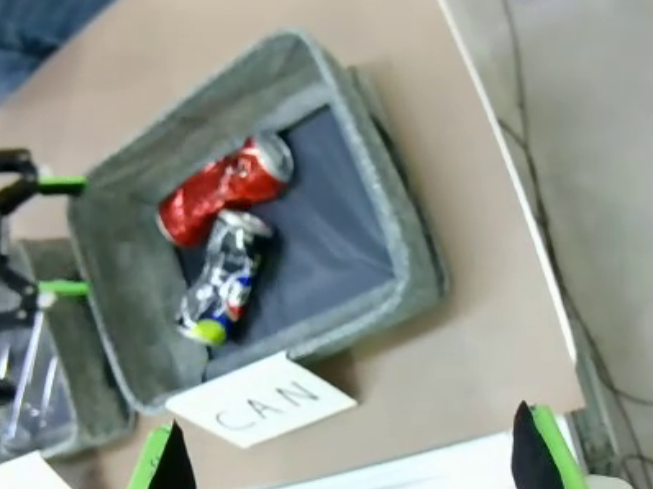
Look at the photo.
Query: Looking at the picture, what's the actual width of the crushed black can near (223, 276) (cm)? A rough figure will do.
Result: 5 cm.
Query: Estimate the camera's range to the crushed black can near (223, 276). (in cm) A rough figure will do.
Result: 50 cm.
Query: distance camera the dented red can near (223, 186)
(in cm) A rough figure will do.
Result: 51 cm.
Query: Longest side of the crushed black can near (223, 276) — how long (cm)? A rough figure will do.
Result: 12 cm.
